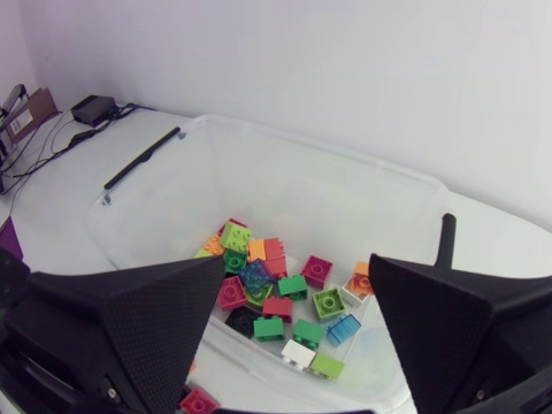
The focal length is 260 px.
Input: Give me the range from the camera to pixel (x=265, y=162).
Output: 28 centimeters
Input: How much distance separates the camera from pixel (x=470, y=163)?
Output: 37 centimeters
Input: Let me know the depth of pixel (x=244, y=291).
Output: 30 centimeters
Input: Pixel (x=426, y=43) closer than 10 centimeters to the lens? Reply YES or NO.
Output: NO
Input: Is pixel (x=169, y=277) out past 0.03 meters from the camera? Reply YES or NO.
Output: YES
